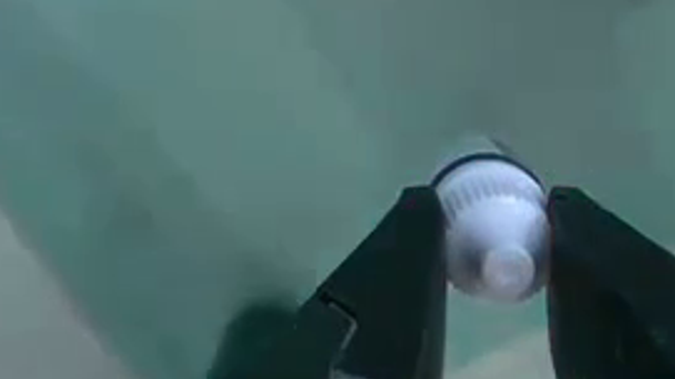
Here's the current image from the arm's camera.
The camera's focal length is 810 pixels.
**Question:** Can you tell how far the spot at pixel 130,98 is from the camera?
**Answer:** Roughly 15.2 centimetres from the viewpoint.

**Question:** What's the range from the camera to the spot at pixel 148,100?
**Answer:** That's 15.2 centimetres.

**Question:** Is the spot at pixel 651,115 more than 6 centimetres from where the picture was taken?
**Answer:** yes

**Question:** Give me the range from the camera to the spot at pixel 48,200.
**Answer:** Looks like 16.0 centimetres.

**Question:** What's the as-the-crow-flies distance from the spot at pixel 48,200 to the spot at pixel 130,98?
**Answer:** ~2.6 centimetres

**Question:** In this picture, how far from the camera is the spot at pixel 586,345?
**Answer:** Maybe 8.7 centimetres.

